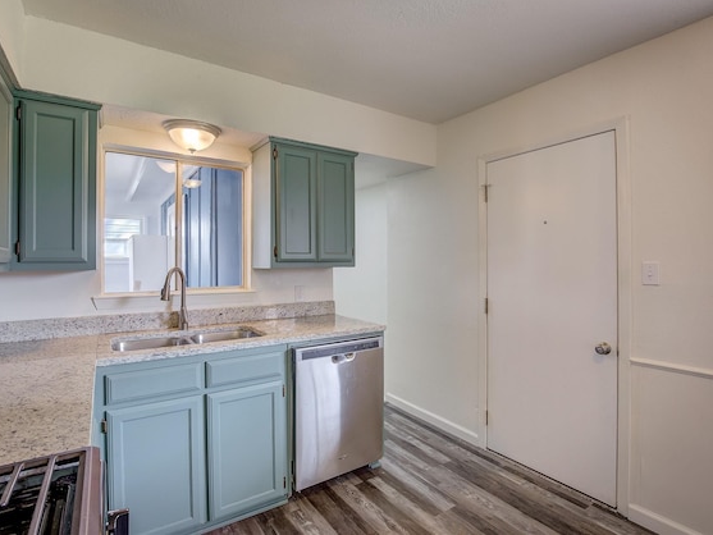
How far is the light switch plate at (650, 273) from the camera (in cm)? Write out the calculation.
Edges: (650, 261), (650, 285)
Real span ≈ 12.4 cm
Apparent span = 285 - 261 = 24 px
Focal length ≈ 380 px
Depth = focal length × real span / apparent span = 380 × 12.4 / 24 = 196.3 cm
